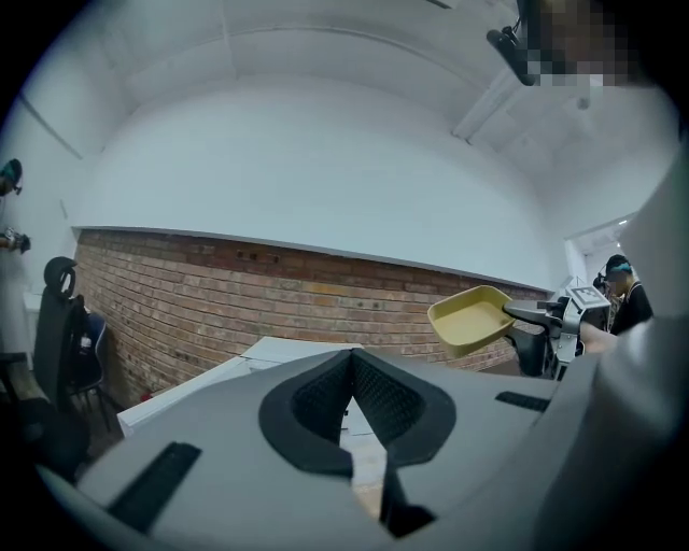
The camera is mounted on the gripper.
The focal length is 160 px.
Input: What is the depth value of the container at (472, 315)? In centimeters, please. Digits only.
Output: 29.8
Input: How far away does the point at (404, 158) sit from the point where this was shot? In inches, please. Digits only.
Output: 34.8
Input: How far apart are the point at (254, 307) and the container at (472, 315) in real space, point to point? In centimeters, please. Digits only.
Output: 86.4
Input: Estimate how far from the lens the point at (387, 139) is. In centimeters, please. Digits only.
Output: 88.9
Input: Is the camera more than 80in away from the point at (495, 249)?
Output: No
